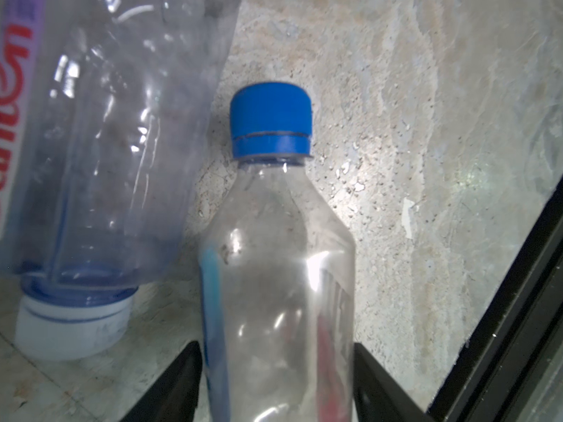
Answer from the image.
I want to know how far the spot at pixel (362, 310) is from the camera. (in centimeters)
14.0 centimeters
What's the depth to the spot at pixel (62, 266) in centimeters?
6.1 centimeters
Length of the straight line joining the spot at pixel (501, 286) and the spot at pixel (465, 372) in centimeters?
5.9 centimeters
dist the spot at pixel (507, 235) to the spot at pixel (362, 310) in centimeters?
10.6 centimeters
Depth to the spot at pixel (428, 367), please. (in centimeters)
15.4 centimeters
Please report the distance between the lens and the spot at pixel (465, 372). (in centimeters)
16.0 centimeters
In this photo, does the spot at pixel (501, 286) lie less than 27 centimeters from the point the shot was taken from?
yes
